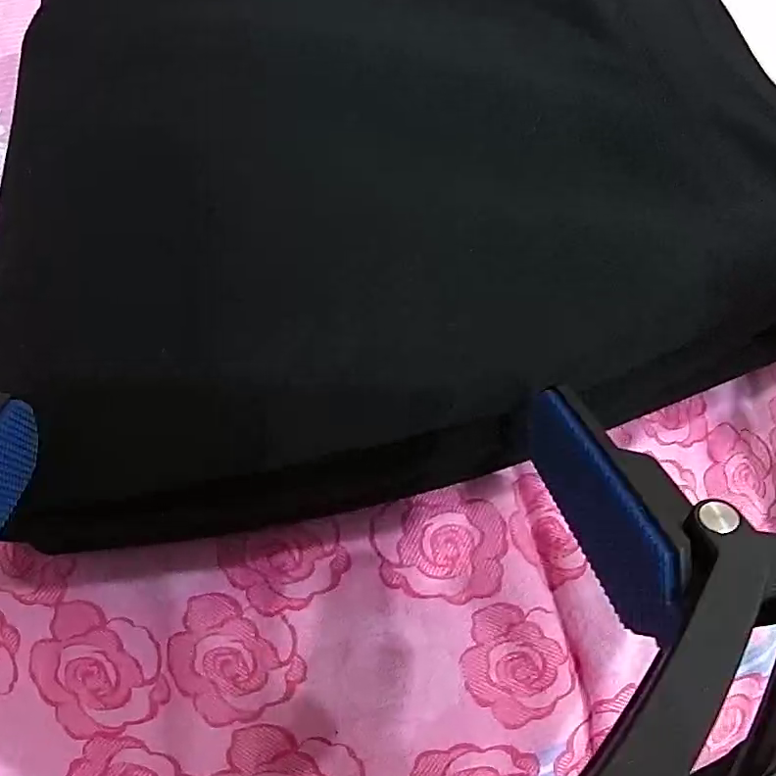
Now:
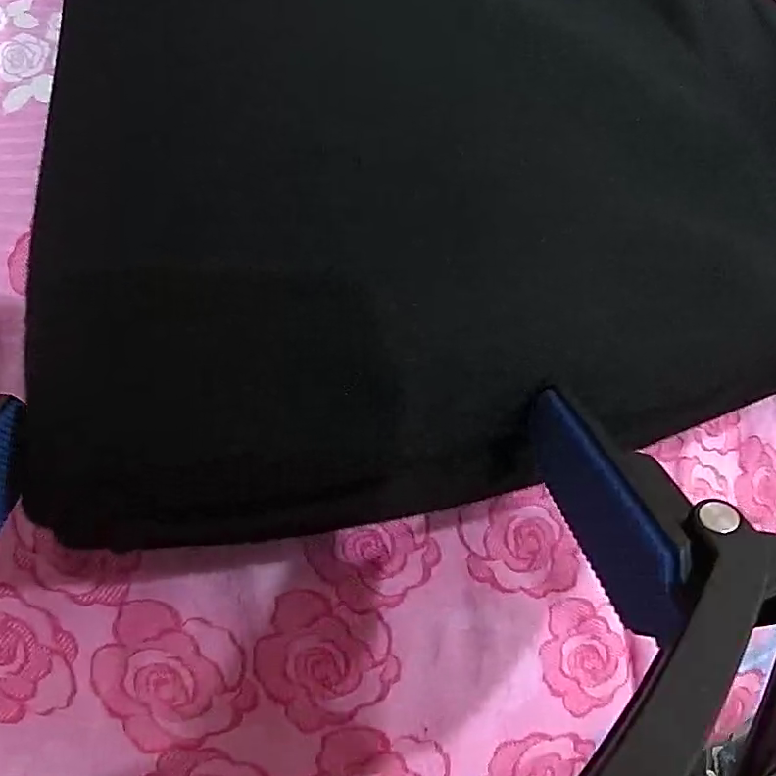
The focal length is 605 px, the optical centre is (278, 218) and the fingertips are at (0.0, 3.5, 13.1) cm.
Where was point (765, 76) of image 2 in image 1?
[692, 58]
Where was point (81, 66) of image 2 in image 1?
[26, 162]
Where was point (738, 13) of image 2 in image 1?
[658, 1]
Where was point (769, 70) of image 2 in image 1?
[696, 50]
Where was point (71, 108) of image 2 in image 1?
[17, 198]
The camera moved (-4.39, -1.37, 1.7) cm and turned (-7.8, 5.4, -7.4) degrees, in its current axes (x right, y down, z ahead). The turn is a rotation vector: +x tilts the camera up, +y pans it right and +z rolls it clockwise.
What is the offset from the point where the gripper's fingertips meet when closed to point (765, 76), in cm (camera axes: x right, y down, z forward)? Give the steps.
Same point in image 1: (692, 58)
Lens distortion: too large to triangulate
Depth: about 18.1 cm
Right of the camera: about 19.8 cm
Down from the camera: about -5.7 cm
Offset = (right, down, depth) - fingertips = (19.8, -5.7, 18.1) - (0.0, 3.5, 13.1) = (19.8, -9.2, 5.0) cm
Would closing now pinch that exact spot? no
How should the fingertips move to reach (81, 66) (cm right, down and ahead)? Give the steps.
Same point in image 1: (26, 162)
Lens distortion: too large to triangulate
Depth: about 14.8 cm
Right of the camera: about -5.1 cm
Down from the camera: about -4.0 cm
Offset = (right, down, depth) - fingertips = (-5.1, -4.0, 14.8) - (0.0, 3.5, 13.1) = (-5.1, -7.5, 1.7) cm
Would closing now pinch that exact spot? no
